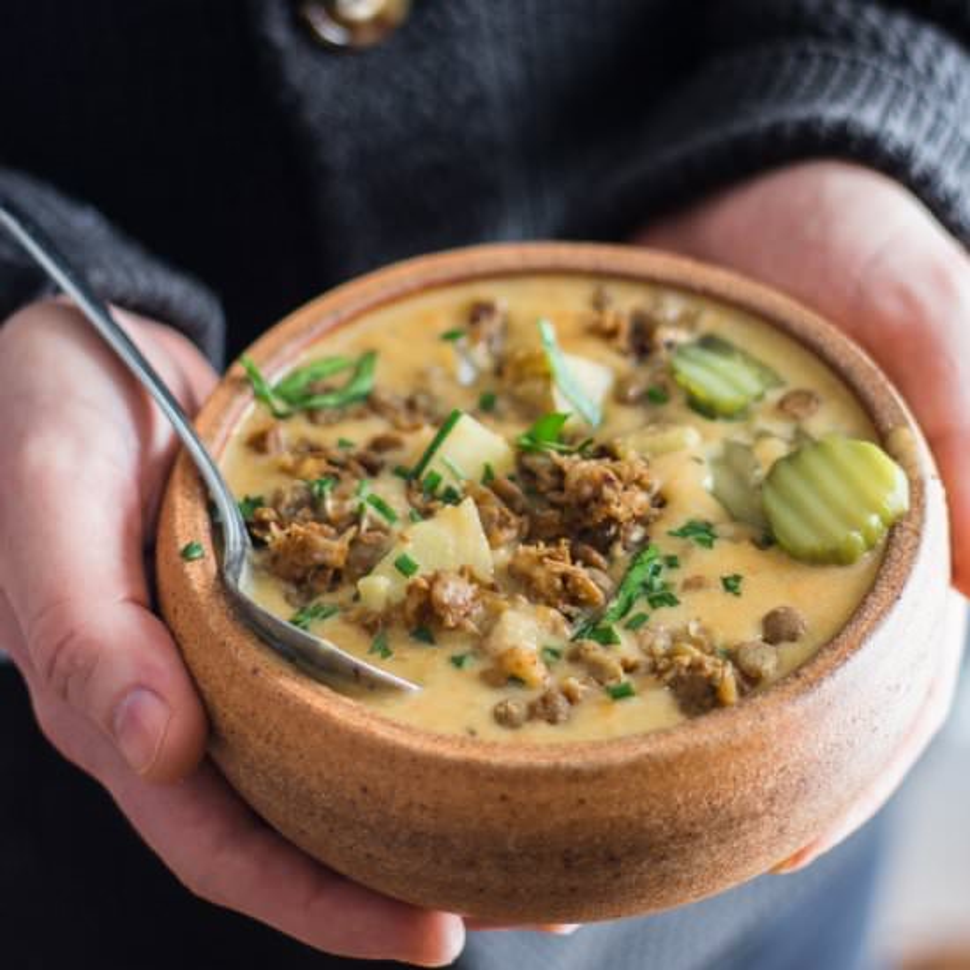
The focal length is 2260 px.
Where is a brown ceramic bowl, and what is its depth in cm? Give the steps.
Pixel: (581, 787)
Edges: (207, 702), (926, 667)
Size in pixels = √((926 − 207)² + (702 − 667)²) = 720 px
Actual size ≈ 12.6 cm
Depth = focal length × actual size ÷ size in pixels = 2260 × 12.6 ÷ 720 = 39.5 cm
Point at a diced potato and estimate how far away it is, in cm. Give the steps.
Pixel: (429, 554)
Edges: (360, 593), (480, 526)
Size in pixels = √((480 − 360)² + (593 − 526)²) = 137 px
Actual size ≈ 2.5 cm
Depth = focal length × actual size ÷ size in pixels = 2260 × 2.5 ÷ 137 = 41.2 cm
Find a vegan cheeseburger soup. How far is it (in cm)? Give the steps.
Pixel: (563, 503)
Edges: (235, 487), (896, 514)
Size in pixels = √((896 − 235)² + (514 − 487)²) = 662 px
Actual size ≈ 12.6 cm
Depth = focal length × actual size ÷ size in pixels = 2260 × 12.6 ÷ 662 = 43.0 cm
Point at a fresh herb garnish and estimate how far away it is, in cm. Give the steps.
Pixel: (307, 378)
Edges: (253, 392), (373, 376)
Size in pixels = √((373 − 253)² + (392 − 376)²) = 121 px
Actual size ≈ 2.5 cm
Depth = focal length × actual size ÷ size in pixels = 2260 × 2.5 ÷ 121 = 46.7 cm
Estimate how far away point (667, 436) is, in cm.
44.2
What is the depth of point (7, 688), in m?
0.55
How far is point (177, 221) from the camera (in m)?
0.55
